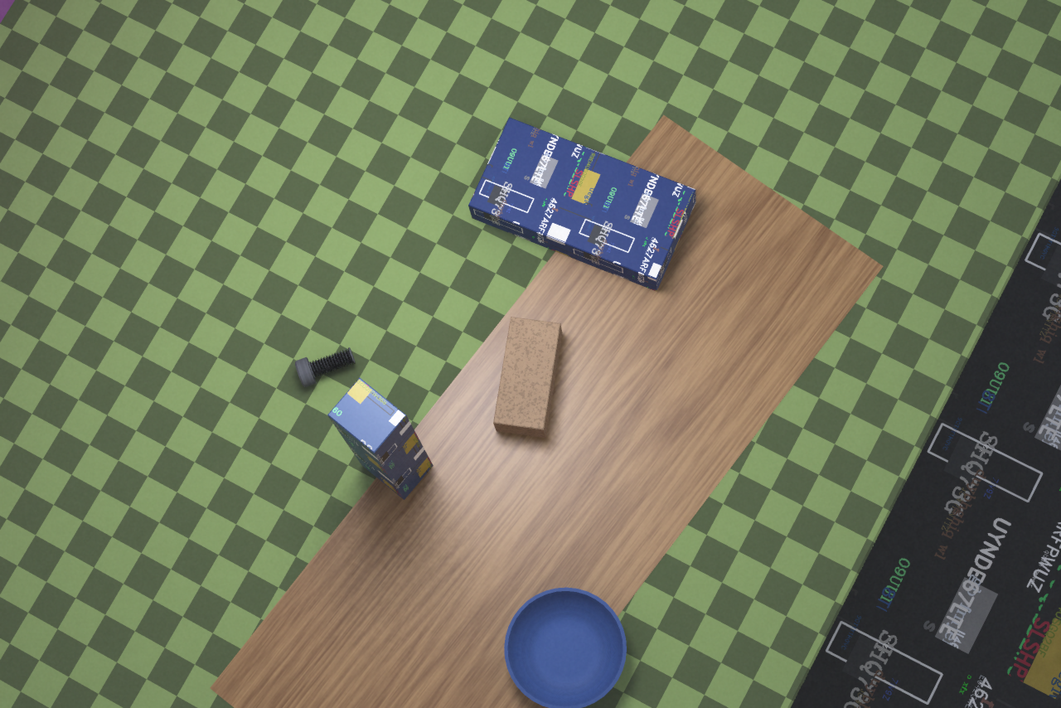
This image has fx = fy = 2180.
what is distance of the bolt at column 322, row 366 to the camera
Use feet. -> Around 6.3 feet.
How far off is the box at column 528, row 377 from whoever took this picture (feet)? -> Around 6.2 feet.
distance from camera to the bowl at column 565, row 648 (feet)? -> Around 6.0 feet.
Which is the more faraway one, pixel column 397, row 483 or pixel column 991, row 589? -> Pixel column 991, row 589.
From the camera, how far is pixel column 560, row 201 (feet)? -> Around 6.3 feet.
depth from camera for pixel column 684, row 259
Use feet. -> Around 6.3 feet.
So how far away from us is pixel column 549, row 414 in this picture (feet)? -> Around 6.2 feet.
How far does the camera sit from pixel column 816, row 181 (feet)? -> Around 6.4 feet.
